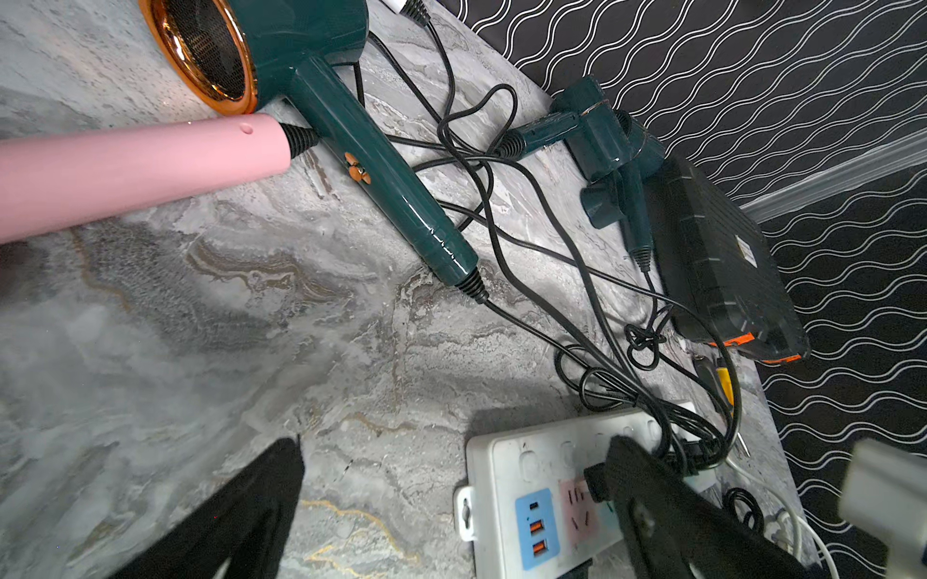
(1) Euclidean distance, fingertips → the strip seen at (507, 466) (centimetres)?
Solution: 12.7 cm in a straight line.
